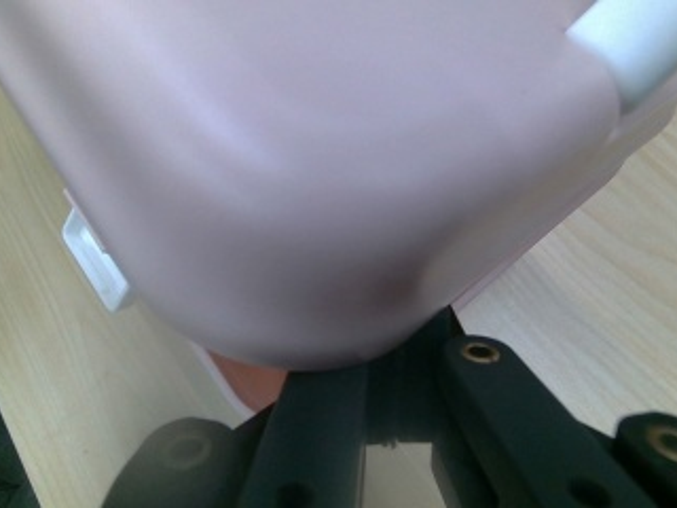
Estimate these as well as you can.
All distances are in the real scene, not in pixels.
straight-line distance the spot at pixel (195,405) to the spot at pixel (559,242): 9.1 in.
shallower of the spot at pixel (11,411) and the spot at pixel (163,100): The spot at pixel (163,100).
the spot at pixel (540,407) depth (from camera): 2.4 in.
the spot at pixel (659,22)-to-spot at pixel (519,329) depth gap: 6.8 in.
